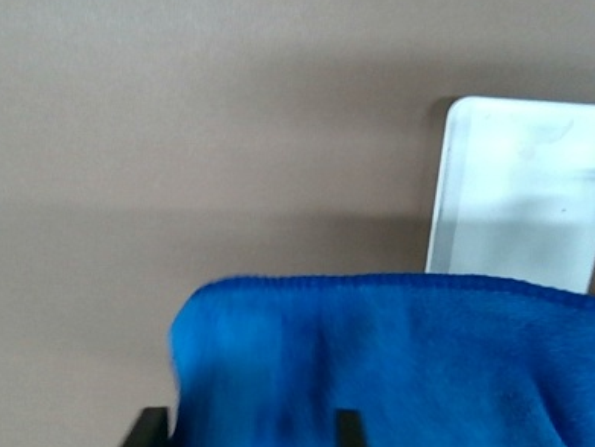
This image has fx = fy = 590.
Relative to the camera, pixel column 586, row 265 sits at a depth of 33.0 cm.
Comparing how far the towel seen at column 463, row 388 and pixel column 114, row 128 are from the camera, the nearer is the towel seen at column 463, row 388.
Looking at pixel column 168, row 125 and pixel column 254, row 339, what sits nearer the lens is pixel column 254, row 339.
